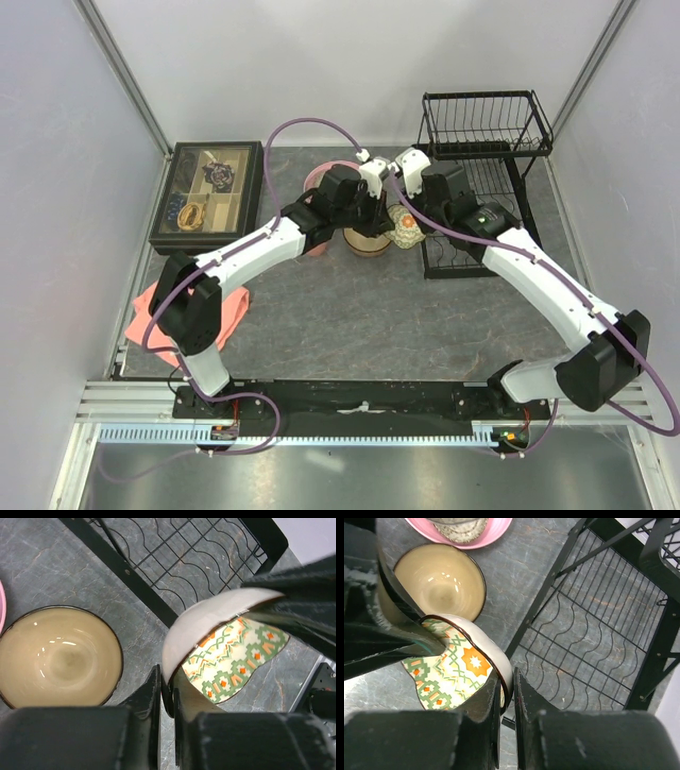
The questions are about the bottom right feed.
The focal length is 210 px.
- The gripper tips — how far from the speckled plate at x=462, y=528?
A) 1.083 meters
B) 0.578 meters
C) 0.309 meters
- C) 0.309 meters
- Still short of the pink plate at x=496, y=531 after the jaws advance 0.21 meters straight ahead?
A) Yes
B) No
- A) Yes
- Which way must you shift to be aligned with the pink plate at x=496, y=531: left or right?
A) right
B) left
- B) left
